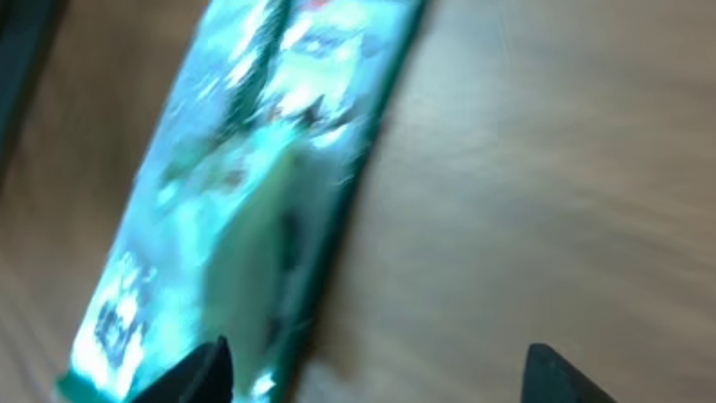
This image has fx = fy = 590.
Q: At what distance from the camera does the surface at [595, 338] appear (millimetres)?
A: Roughly 206 mm
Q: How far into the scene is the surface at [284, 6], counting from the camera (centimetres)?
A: Roughly 29.9 cm
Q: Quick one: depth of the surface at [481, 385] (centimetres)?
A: Roughly 22.7 cm
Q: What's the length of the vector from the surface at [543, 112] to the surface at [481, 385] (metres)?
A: Roughly 0.108 m
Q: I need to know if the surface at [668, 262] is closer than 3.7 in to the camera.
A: No
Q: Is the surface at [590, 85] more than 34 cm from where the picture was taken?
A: No
